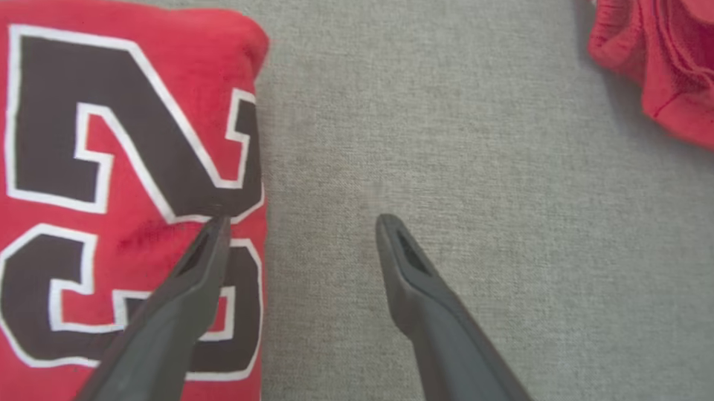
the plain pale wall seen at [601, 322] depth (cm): Not found.
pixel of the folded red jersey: [24, 217]
